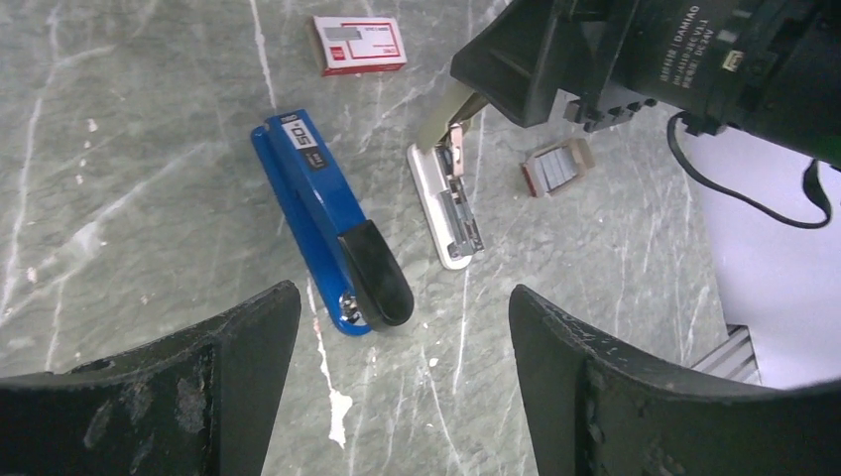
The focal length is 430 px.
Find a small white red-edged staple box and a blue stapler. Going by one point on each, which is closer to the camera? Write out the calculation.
Small white red-edged staple box: at (357, 42), depth ≈ 31.0 cm
Blue stapler: at (357, 275), depth ≈ 24.3 cm
Compare the depths: 24.3 < 31.0
Closer to the camera: blue stapler
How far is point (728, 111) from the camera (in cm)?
17.3
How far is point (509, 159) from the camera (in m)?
0.41
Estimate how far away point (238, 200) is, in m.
0.27
